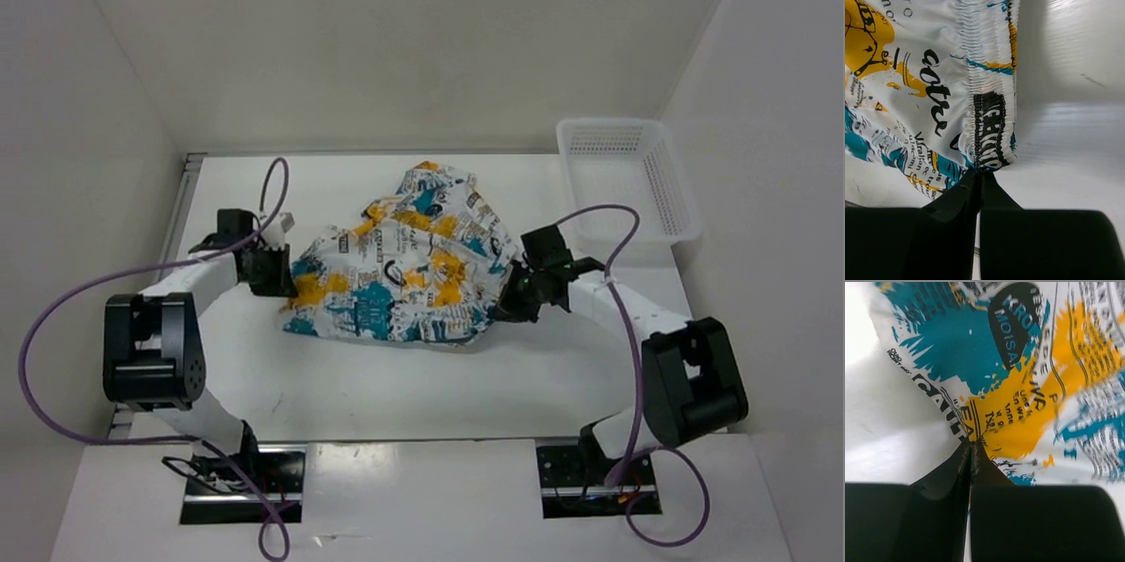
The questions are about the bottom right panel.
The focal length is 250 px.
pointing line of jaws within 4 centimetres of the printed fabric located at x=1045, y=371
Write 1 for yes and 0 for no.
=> 0
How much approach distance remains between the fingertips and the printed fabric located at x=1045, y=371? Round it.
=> 0.05 metres
